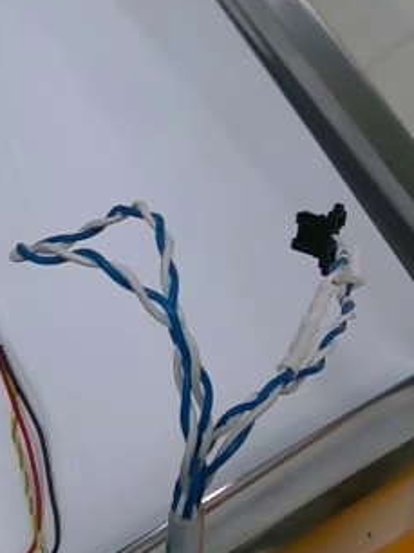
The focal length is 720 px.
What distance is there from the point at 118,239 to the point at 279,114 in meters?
0.075

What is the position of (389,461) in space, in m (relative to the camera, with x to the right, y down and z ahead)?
(0.060, 0.062, 0.237)

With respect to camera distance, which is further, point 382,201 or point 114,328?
point 114,328

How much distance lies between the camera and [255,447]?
0.271 meters

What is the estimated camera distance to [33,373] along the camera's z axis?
281 mm

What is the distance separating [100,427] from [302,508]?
0.085 m

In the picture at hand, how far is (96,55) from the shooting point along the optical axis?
0.264 metres

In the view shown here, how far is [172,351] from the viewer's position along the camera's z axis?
0.272 metres

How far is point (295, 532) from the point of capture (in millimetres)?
244

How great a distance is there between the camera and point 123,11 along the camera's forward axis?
0.857 ft

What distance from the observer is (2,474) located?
0.287 metres

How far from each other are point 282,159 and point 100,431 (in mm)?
126

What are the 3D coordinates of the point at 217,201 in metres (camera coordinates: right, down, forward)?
(0.004, -0.027, 0.263)

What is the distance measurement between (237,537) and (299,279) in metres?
0.095

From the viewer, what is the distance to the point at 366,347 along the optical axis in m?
0.260

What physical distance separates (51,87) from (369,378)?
160mm

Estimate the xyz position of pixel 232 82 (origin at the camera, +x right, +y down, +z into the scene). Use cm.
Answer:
(0.9, -6.9, 25.8)

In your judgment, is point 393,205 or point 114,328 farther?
point 114,328

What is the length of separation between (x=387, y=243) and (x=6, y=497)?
18.2 centimetres

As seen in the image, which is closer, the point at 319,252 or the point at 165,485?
the point at 319,252

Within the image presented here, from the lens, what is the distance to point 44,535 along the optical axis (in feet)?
0.942
